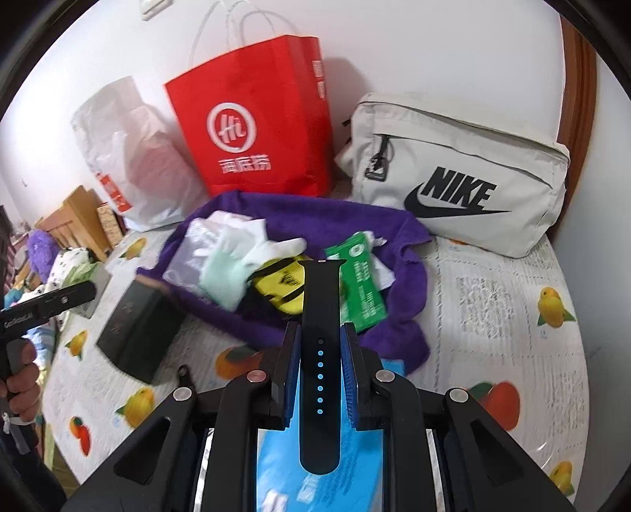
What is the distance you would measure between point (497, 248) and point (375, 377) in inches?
12.10

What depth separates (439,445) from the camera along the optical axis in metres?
0.05

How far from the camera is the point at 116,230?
2.189ft

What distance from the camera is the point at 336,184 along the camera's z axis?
0.43m

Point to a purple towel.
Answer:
(315, 212)

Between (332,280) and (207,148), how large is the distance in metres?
0.35

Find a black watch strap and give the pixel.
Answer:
(320, 299)

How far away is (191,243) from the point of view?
1.061ft

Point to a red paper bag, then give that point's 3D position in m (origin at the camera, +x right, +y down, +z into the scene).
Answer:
[256, 117], at (-0.087, -0.206, 0.279)

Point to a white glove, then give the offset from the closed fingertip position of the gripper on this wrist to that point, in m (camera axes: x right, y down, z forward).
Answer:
[236, 252], offset (-0.104, -0.056, 0.156)

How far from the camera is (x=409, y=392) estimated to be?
2.56 inches

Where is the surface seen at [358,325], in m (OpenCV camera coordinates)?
(0.037, 0.057, 0.235)

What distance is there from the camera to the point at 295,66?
0.733 ft

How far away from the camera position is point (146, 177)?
331 millimetres

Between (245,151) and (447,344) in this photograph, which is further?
(245,151)

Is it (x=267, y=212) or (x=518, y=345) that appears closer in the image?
(x=518, y=345)

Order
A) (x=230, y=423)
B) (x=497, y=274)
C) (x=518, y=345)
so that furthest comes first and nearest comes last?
(x=497, y=274)
(x=518, y=345)
(x=230, y=423)

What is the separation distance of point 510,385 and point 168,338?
39.7 cm

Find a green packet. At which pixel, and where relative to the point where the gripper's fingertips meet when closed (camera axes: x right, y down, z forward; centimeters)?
(361,284), offset (4.3, -1.9, 13.1)

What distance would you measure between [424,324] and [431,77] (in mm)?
388

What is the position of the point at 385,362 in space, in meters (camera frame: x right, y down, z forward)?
(0.048, 0.070, 0.166)

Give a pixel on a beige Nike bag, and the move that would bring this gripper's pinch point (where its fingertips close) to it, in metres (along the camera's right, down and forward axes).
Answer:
[461, 177], offset (0.170, -0.147, 0.115)

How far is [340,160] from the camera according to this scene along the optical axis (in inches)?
13.68
